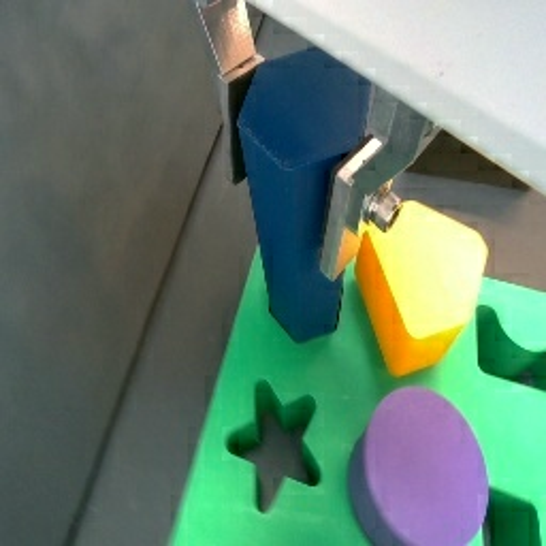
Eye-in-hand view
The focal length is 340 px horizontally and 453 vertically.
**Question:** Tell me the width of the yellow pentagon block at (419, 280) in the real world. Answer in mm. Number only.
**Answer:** 68

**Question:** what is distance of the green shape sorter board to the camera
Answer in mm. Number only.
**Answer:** 209

